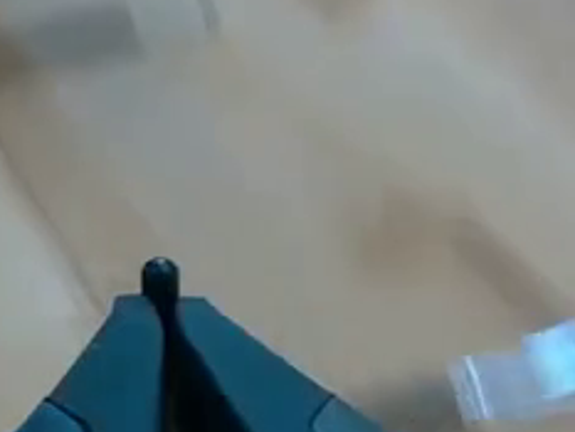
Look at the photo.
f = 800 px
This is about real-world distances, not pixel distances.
[INFO] pixel [250, 50]–pixel [280, 297] distance: 0.112 metres
[INFO] nearer of pixel [97, 53] and pixel [25, 304]: pixel [25, 304]
[INFO] nearest to cam (pixel [250, 50]|pixel [280, 297]): pixel [280, 297]
